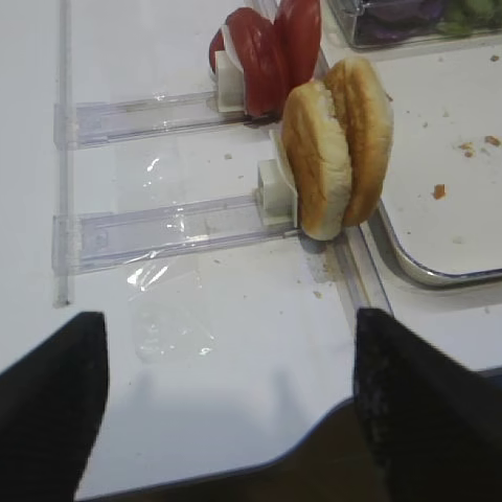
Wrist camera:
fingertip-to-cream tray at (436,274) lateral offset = right: 0.118 m
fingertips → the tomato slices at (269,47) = 0.263 m
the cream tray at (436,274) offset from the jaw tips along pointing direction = 0.156 m
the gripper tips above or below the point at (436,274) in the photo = below
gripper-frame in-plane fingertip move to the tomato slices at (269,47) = right: 0.029 m, then up: 0.057 m
